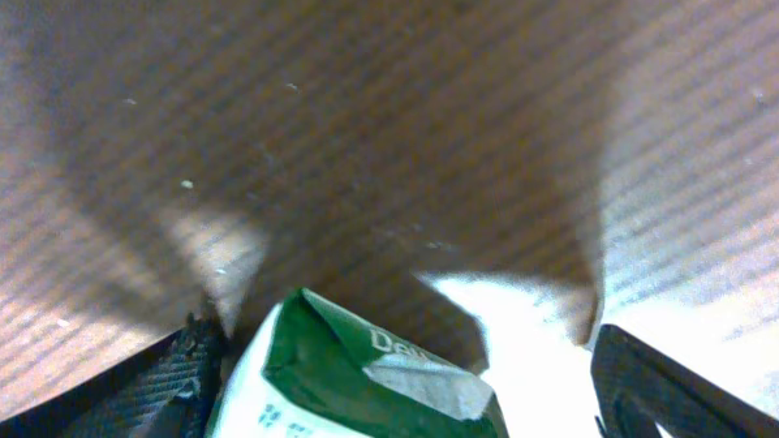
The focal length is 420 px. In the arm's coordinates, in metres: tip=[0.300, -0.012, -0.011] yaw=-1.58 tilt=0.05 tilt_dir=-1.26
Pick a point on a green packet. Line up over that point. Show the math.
Green packet: at (332, 378)
Going straight down, the gripper lands at: (403, 346)
Offset right in the picture ≈ -0.012 m
Offset up in the picture ≈ 0.014 m (measured parallel to the ground, though from here the point appears below the landing spot)
Picture right, in the arm's axes = (cos(yaw), sin(yaw)) = (cos(-1.58), sin(-1.58)) = (-0.009, -1.000)
Picture up, in the arm's axes = (-sin(yaw), cos(yaw)) = (1.000, -0.009)
Move = offset right × picture right + offset up × picture up = -0.012 × (-0.009, -1.000) + 0.014 × (1.000, -0.009) = (0.014, 0.012) m
Goal = tip + move = (0.300, -0.012) + (0.014, 0.012) = (0.314, 0.000) m
Length of the move = √(0.014² + 0.012²) = 0.018 m
Already lined up (within 0.02 m)? 0.018 < 0.02, so yes
